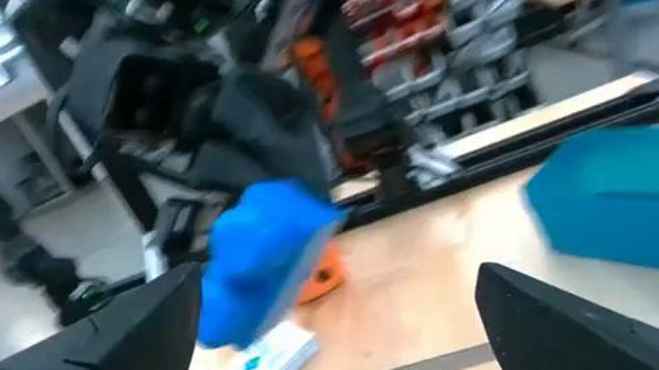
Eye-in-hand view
What's the fingertip-to-target distance if the target is the teal bin at x=615, y=219 in millimeters?
The distance from the fingertips to the teal bin at x=615, y=219 is 333mm.

